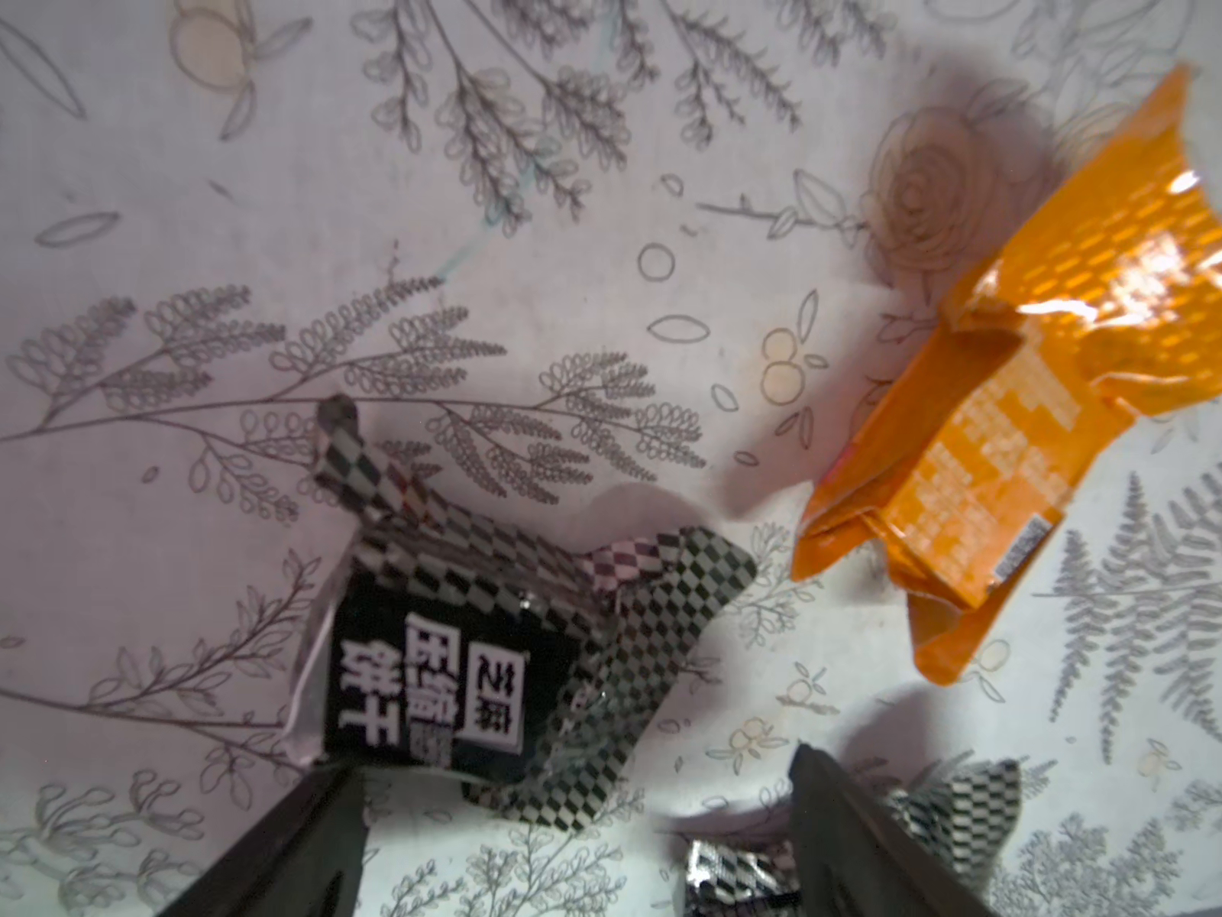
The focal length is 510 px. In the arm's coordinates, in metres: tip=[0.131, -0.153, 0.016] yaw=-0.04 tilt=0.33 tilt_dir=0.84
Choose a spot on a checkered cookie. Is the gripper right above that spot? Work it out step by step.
Checkered cookie: pixel (474, 665)
Spot straight below the gripper: (583, 757)
Gap right in the image ≈ -0.019 m
Gap up in the image ≈ 0.028 m
Image right, in the arm's axes = (cos(yaw), sin(yaw)) = (cos(-0.04), sin(-0.04)) = (0.999, -0.040)
Image up, in the arm's axes = (-sin(yaw), cos(yaw)) = (0.040, 0.999)
Move = gap right · image right + gap up · image up = -0.019 · (0.999, -0.040) + 0.028 · (0.040, 0.999) = (-0.018, 0.029) m
Goal = tip + move = (0.131, -0.153) + (-0.018, 0.029) = (0.113, -0.124) m
Distance to move = √((-0.018)² + 0.029²) = 0.034 m
Lined up (within 0.02 m)? 0.034 ≥ 0.02, so no
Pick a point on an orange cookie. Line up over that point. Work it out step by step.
Orange cookie: pixel (1045, 397)
Spot straight below the gripper: (583, 757)
Gap right in the image ≈ 0.077 m
Gap up in the image ≈ 0.063 m
Image right, in the arm's axes = (cos(yaw), sin(yaw)) = (cos(-0.04), sin(-0.04)) = (0.999, -0.040)
Image up, in the arm's axes = (-sin(yaw), cos(yaw)) = (0.040, 0.999)
Move = gap right · image right + gap up · image up = 0.077 · (0.999, -0.040) + 0.063 · (0.040, 0.999) = (0.079, 0.060) m
Goal = tip + move = (0.131, -0.153) + (0.079, 0.060) = (0.210, -0.093) m
Distance to move = √(0.079² + 0.060²) = 0.099 m
Already lined up (within 0.02 m)? 0.099 ≥ 0.02, so no
